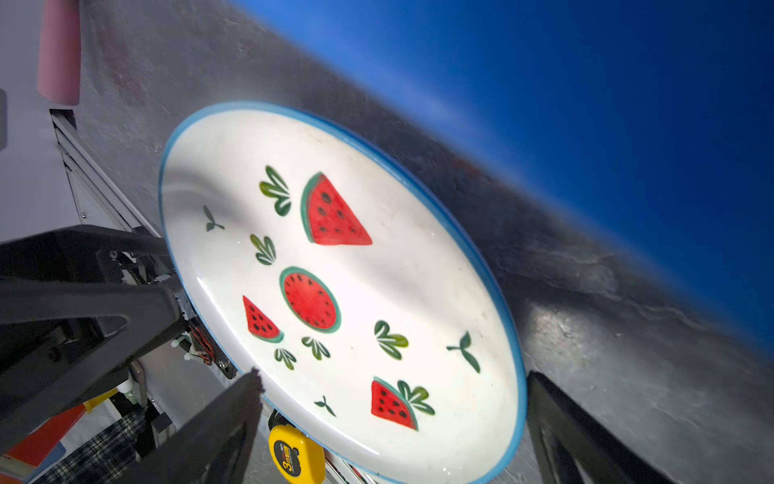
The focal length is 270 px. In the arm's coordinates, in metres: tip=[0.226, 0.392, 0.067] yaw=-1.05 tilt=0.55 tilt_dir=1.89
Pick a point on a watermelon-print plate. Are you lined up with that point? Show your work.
Watermelon-print plate: at (335, 293)
Spot straight below the gripper: (420, 340)
Error right in the image: about -0.047 m
Error up in the image: about 0.007 m
Image right, in the arm's axes = (cos(yaw), sin(yaw)) = (cos(-1.05), sin(-1.05)) = (0.498, -0.867)
Image up, in the arm's axes = (-sin(yaw), cos(yaw)) = (0.867, 0.498)
Move = error right * image right + error up * image up = -0.047 * (0.498, -0.867) + 0.007 * (0.867, 0.498) = (-0.017, 0.044) m
Target = tip + move = (0.226, 0.392) + (-0.017, 0.044) = (0.209, 0.436) m
Distance to move = sqrt((-0.017)^2 + 0.044^2) = 0.047 m
Lined up (within 0.02 m)? 0.047 >= 0.02, so no
